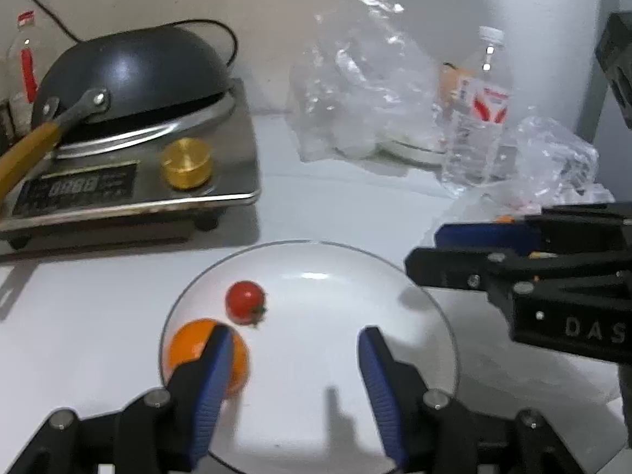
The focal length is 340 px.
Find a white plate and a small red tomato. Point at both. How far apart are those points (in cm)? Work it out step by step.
White plate: pixel (312, 462), depth ≈ 14.8 cm
Small red tomato: pixel (245, 302), depth ≈ 21.4 cm
Gap across the image ≈ 8.6 cm
Depth gap = 21.4 − 14.8 = 6.6 cm
Distance = √(gap across the image² + depth gap²) = √(8.6² + 6.6²) = 10.8 cm
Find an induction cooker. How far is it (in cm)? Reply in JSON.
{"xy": [132, 183], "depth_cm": 24.6}
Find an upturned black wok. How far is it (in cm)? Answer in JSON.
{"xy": [137, 69], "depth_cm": 30.8}
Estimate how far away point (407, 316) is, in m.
0.22
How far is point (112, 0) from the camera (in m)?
0.43
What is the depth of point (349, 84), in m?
0.36
